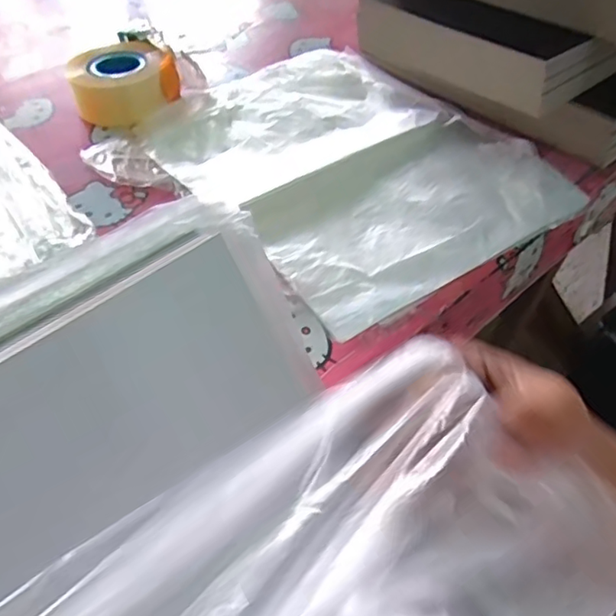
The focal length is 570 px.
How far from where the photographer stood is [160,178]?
61.4 cm

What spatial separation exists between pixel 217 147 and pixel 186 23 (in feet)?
1.32

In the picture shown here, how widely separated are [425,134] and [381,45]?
156mm

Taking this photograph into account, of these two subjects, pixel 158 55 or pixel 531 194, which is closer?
pixel 531 194

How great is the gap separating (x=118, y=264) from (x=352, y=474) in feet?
0.67

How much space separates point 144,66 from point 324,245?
360 millimetres

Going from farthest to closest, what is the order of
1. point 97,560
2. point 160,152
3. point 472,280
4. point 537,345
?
point 537,345
point 160,152
point 472,280
point 97,560

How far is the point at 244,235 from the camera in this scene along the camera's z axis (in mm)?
355

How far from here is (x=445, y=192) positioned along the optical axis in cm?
57.8

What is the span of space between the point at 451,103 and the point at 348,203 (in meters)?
0.24

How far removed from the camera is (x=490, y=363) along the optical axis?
246 mm

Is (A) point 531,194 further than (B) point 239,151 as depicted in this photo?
No

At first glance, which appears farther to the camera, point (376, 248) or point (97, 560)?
point (376, 248)

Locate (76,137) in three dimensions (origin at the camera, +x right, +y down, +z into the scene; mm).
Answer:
(-277, -204, 681)

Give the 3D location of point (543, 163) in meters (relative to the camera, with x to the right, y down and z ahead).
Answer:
(0.251, -0.153, 0.605)

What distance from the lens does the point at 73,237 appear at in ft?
1.74

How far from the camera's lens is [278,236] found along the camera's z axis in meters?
0.55

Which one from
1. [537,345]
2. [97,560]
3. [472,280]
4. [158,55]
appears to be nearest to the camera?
[97,560]

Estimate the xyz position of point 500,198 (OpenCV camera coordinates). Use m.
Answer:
(0.194, -0.111, 0.573)

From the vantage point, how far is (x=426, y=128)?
64.9 cm

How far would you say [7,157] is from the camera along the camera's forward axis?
0.62m

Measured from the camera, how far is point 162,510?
192 millimetres

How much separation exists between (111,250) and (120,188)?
1.022 ft
